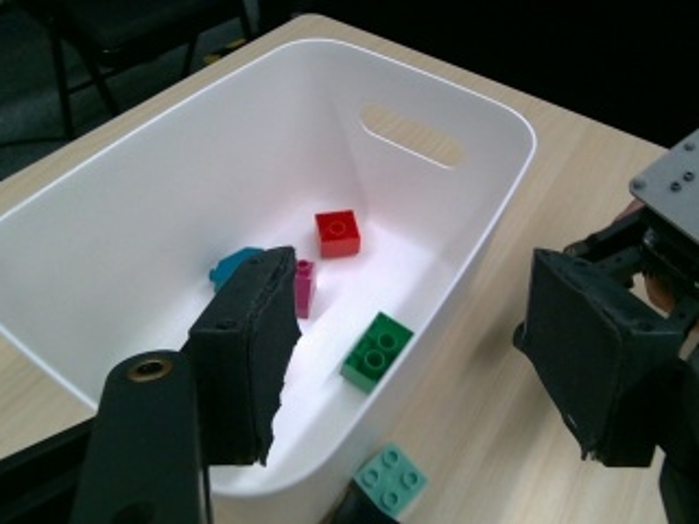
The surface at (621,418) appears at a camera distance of 7.1 cm.
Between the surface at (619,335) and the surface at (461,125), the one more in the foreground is the surface at (619,335).
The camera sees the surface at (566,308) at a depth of 8.4 cm.
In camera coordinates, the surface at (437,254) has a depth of 38.8 cm.
